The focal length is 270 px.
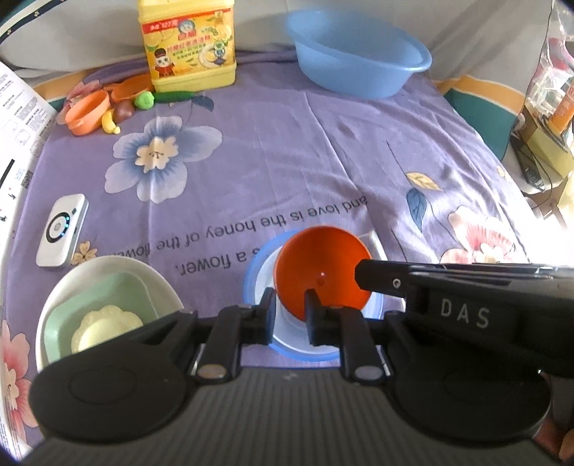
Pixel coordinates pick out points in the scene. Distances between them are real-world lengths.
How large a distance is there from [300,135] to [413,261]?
21.6cm

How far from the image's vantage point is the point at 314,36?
0.446m

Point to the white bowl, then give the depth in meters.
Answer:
(65, 286), 0.196 meters

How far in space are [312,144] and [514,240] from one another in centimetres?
32.2

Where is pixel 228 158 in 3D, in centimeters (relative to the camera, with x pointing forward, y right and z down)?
(31.3, -7.4, -8.6)

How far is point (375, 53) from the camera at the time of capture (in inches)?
18.42

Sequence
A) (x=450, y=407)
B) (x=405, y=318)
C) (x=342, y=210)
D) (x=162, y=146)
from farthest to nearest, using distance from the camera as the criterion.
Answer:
(x=162, y=146) > (x=342, y=210) > (x=405, y=318) > (x=450, y=407)

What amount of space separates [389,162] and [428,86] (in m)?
0.332

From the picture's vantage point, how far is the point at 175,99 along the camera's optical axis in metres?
0.377

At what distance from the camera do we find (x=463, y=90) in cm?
49.4

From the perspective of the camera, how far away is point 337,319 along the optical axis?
99mm

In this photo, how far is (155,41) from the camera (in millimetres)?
293

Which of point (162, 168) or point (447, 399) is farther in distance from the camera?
point (162, 168)

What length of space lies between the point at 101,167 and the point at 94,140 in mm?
81

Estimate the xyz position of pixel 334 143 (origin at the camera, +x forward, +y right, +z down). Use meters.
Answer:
(0.339, 0.062, -0.113)

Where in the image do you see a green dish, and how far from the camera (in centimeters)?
(118,298), 20.3 centimeters

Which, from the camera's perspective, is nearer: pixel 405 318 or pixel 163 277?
pixel 405 318

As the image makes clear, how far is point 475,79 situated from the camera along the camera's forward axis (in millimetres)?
460

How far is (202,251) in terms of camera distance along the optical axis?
0.245m
